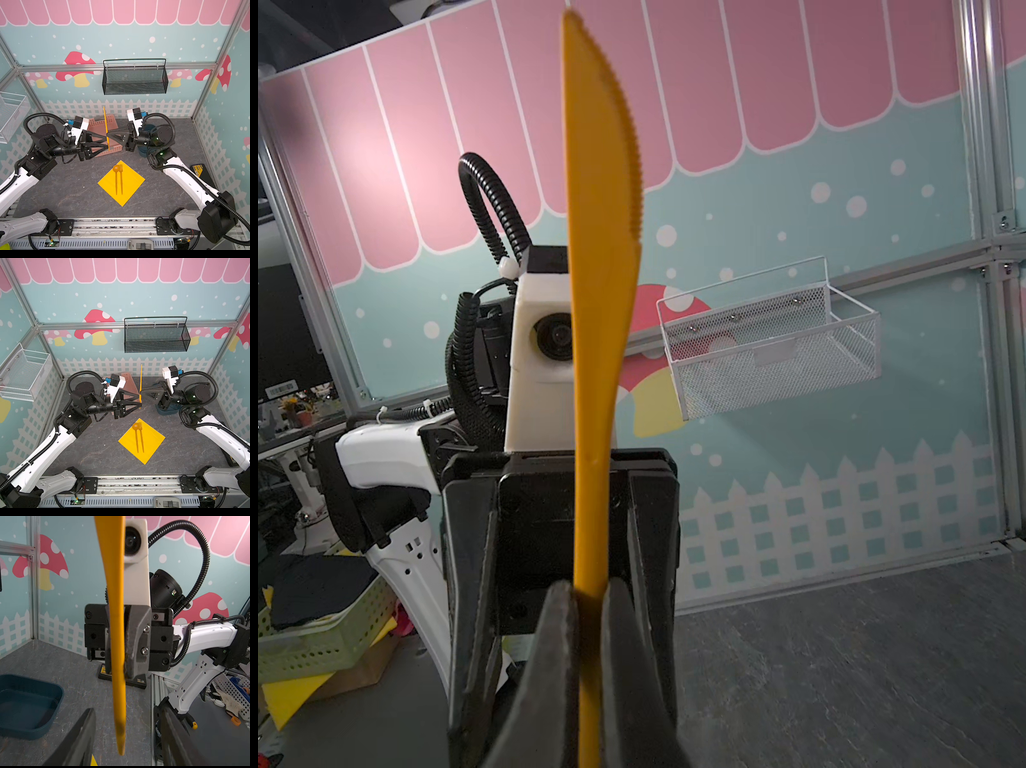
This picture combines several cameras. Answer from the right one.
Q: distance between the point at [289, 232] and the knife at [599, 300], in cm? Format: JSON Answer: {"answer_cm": 81.7}
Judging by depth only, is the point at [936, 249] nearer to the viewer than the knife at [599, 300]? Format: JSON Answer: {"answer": false}
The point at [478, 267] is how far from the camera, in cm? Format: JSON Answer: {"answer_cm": 66.5}
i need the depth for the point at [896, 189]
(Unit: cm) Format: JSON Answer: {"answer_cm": 67.4}
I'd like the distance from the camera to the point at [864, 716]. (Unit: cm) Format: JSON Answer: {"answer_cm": 53.2}
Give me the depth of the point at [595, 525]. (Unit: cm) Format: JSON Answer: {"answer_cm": 8.2}
